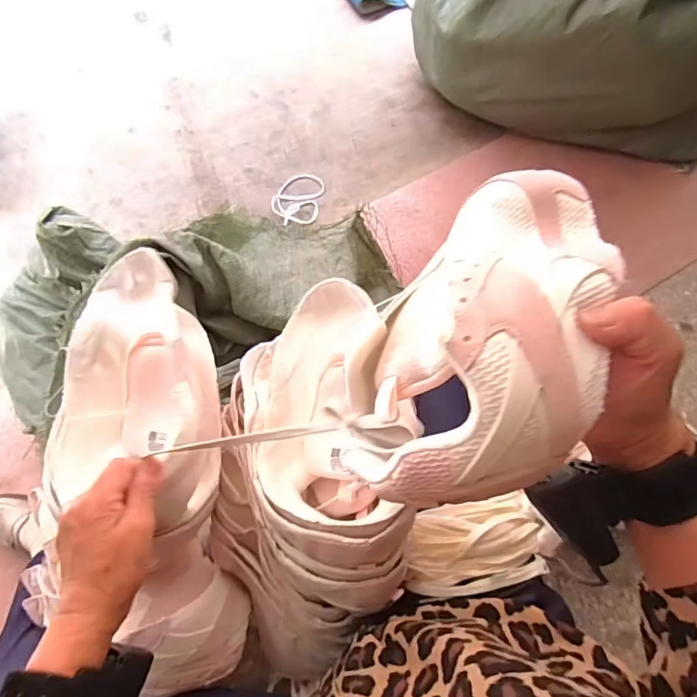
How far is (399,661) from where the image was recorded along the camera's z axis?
37.0 cm

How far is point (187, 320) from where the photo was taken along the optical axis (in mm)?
495

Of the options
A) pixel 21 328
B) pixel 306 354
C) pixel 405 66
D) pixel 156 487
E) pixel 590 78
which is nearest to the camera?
pixel 156 487

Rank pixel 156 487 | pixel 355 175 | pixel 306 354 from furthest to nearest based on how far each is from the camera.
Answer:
pixel 355 175
pixel 306 354
pixel 156 487

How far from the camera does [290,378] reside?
19.50 inches

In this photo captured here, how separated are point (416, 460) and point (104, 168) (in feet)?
4.288

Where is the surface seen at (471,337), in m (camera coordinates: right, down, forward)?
(0.057, -0.005, 0.231)

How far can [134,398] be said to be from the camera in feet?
1.532

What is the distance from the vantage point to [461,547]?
1.481ft

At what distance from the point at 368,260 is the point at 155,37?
1.023 m

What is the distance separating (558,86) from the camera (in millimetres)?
1076

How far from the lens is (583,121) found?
115.0 centimetres

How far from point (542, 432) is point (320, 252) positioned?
28.72 inches

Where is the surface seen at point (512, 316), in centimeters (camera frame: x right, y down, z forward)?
(7.7, -1.5, 23.5)

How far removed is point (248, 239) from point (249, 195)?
0.305 metres

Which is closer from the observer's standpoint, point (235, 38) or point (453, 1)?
point (453, 1)

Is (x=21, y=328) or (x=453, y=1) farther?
(x=453, y=1)

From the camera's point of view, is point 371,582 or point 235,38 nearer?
point 371,582

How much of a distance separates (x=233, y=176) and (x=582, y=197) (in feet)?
3.450

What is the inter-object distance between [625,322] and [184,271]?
0.611 meters

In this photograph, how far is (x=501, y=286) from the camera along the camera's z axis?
249 mm

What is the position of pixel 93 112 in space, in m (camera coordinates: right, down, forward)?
(-0.700, -0.647, 1.352)

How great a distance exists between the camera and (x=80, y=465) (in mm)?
439
